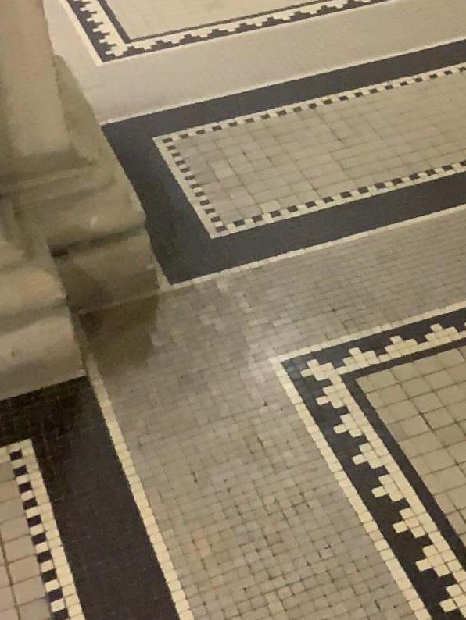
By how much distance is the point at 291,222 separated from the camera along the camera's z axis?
2.59 metres

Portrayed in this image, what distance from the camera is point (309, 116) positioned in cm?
296

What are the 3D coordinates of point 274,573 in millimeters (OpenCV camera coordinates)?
(61, 382, 1829)

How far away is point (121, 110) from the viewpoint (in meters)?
3.09

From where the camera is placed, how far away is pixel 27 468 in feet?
6.81

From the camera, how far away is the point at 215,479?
6.56 feet

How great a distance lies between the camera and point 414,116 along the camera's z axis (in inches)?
115

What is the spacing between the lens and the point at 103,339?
2.34 m

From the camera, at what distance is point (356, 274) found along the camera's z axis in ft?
7.91

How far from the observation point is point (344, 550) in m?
1.85
